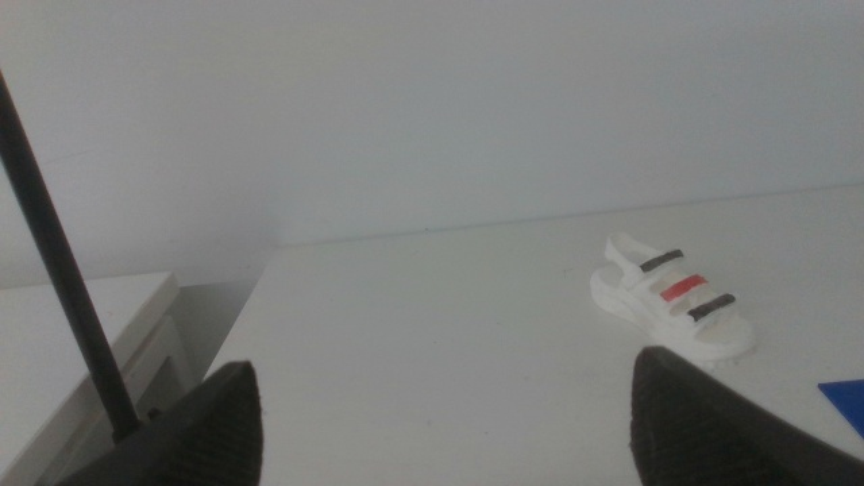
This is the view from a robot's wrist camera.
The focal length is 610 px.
<question>Robot self-check: advance 6.1 inches in gripper direction; still short of the shoe at pixel column 674, row 297?
a: No
b: Yes</question>
<answer>b</answer>
<question>Which direction and how far sideways to align the fingertips with the shoe at pixel column 674, row 297?
a: left by 6.3 inches
b: right by 6.3 inches</question>
<answer>b</answer>
